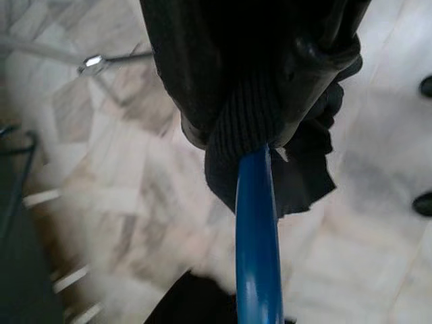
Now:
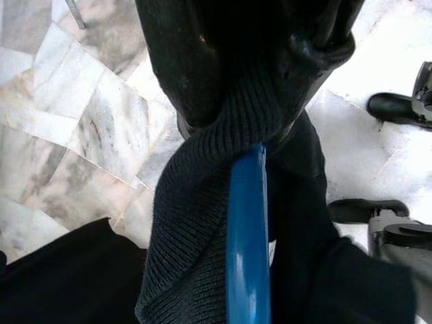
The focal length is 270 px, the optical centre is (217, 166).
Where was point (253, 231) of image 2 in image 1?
on the gripper
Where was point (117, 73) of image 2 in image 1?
[162, 135]
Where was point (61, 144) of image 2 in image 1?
[130, 212]
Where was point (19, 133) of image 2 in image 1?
[92, 213]
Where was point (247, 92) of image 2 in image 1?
on the gripper
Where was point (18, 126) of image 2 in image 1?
[90, 206]
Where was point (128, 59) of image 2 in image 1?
[168, 120]
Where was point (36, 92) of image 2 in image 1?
[97, 173]
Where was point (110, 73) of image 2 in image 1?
[155, 138]
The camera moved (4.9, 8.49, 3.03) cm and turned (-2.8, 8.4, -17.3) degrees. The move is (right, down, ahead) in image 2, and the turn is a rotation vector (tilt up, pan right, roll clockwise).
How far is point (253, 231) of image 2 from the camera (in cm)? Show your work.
Same point in image 1: it moves with the camera, so can't triangulate
Estimated depth: about 6.7 cm
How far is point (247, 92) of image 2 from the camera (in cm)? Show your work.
Same point in image 1: it moves with the camera, so can't triangulate
Estimated depth: about 6.2 cm
